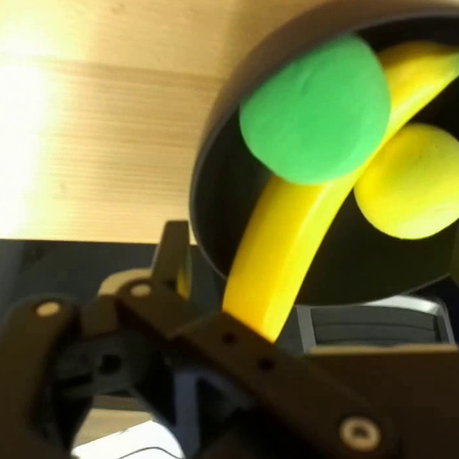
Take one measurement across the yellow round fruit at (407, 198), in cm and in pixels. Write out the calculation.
Real span ≈ 5.5 cm
Endpoints: (381, 232), (455, 139)
Span in pixels = √((455 − 381)² + (232 − 139)²) = 119 px
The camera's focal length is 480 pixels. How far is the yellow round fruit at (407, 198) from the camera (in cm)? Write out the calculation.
Distance from the camera = focal length × real span / span in pixels = 480 × 5.5 / 119 = 22.2 cm
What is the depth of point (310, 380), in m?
0.075
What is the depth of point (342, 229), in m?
0.280
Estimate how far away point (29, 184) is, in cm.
26.1
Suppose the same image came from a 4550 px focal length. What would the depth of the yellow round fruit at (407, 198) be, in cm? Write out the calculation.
Distance from the camera = focal length × real span / span in pixels = 4550 × 5.5 / 119 = 210.3 cm
